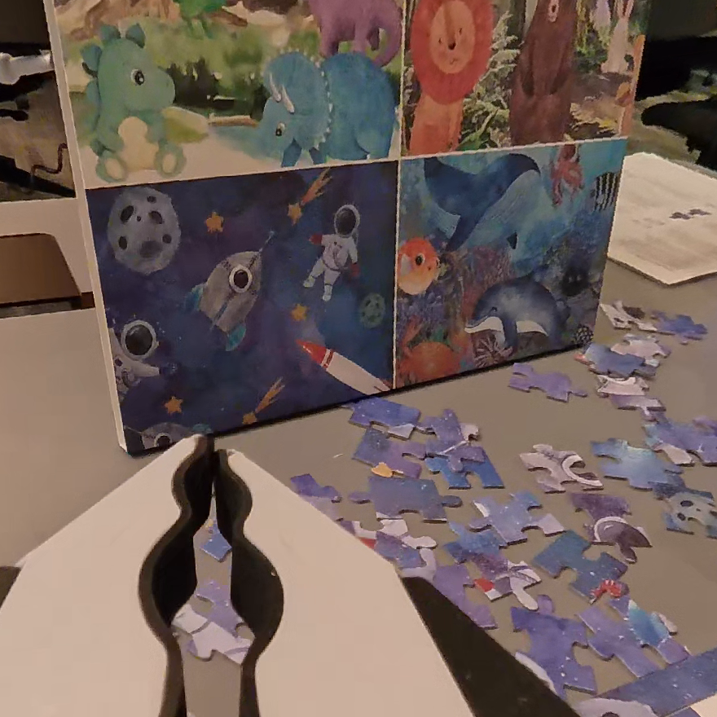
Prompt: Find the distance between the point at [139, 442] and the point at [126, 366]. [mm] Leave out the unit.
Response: 36

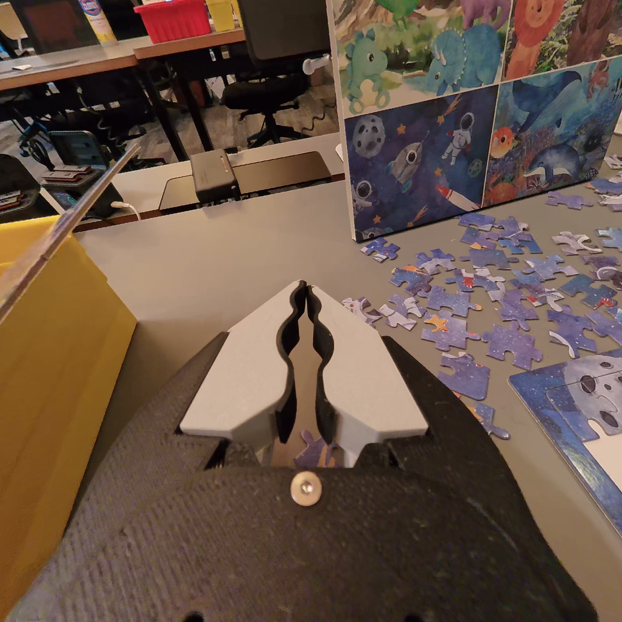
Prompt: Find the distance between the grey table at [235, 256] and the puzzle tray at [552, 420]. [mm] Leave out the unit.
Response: 298

